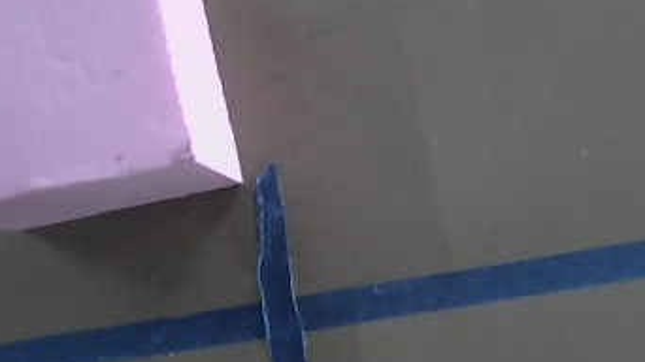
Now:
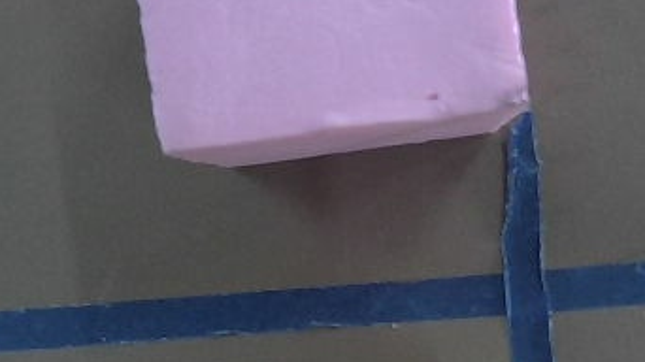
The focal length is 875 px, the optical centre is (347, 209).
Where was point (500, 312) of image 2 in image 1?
[261, 335]
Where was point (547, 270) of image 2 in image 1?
[298, 297]
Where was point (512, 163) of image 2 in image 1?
[260, 208]
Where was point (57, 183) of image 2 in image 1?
out of view
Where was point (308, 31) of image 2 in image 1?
[14, 114]
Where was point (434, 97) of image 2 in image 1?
[119, 158]
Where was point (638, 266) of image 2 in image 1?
[374, 288]
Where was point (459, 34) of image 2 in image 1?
[135, 108]
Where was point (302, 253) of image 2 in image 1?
[88, 300]
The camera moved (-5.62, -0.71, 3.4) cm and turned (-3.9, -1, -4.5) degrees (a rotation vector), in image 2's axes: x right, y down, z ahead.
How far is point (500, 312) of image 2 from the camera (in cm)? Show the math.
Same point in image 1: (261, 335)
Lens distortion: small
Without the rotation = (261, 335) rotated by (3.9, 1, 4.5) degrees = (270, 268)
Shift in x = 270 - 500 = -230 px
Pixels from centre = 270 - 347 = -77 px
Depth = (focal length * move right - pixels from centre * move ahead) / shift = (875 * (-5.62) - (-77) * 3.4) / (-230) = (-4917.5 - (-261.8)) / (-230) = -4655.7 / (-230) = 20.2 cm
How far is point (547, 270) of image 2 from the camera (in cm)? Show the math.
Same point in image 1: (298, 297)
Lens distortion: small
Without the rotation = (298, 297) rotated by (3.9, 1, 4.5) degrees = (309, 234)
Shift in x = 309 - 547 = -238 px
Pixels from centre = 309 - 347 = -38 px
Depth = (focal length * move right - pixels from centre * move ahead) / shift = (875 * (-5.62) - (-38) * 3.4) / (-238) = (-4917.5 - (-129.2)) / (-238) = -4788.3 / (-238) = 20.1 cm
